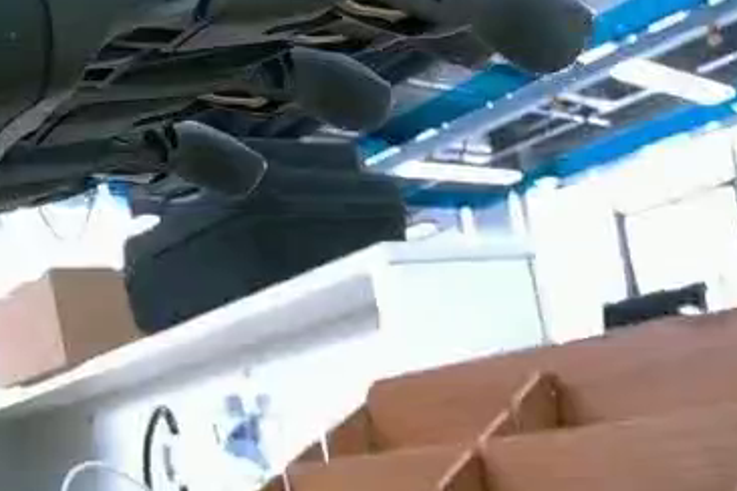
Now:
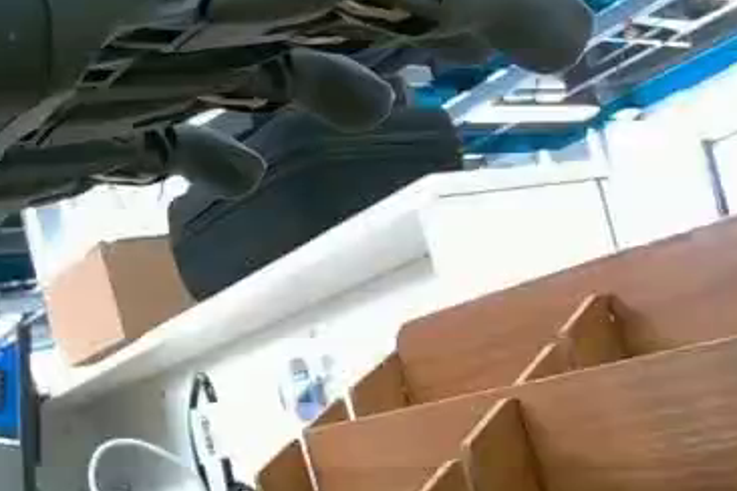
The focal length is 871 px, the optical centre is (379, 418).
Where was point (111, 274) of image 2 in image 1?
[58, 301]
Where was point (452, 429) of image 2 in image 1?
[426, 473]
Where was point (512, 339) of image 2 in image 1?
[470, 402]
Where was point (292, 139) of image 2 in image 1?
[254, 195]
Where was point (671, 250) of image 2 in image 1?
[601, 345]
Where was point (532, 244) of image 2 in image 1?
[468, 310]
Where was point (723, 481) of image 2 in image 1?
out of view
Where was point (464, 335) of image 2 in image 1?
[426, 395]
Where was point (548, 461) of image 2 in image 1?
out of view
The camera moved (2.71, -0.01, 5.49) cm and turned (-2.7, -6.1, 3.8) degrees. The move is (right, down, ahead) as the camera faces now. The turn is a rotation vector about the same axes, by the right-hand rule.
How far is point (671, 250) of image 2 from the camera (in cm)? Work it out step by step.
In image 1: (601, 345)
Lens distortion: small
Without the rotation = (601, 345) rotated by (2.7, 6.1, -3.8) degrees = (697, 282)
Parallax in y = 282 - 250 = 32 px
Pixels from centre = 282 - 418 = -136 px
Depth = (focal length * move down - pixels from centre * move ahead) / parallax = (871 * (-0.01) - (-136) * 5.49) / 32 = (-8.71 - (-746.64)) / 32 = 737.93 / 32 = 23.1 cm
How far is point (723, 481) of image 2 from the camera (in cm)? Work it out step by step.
In image 1: out of view, so can't triangulate
Depth by eye ~ 19.0 cm
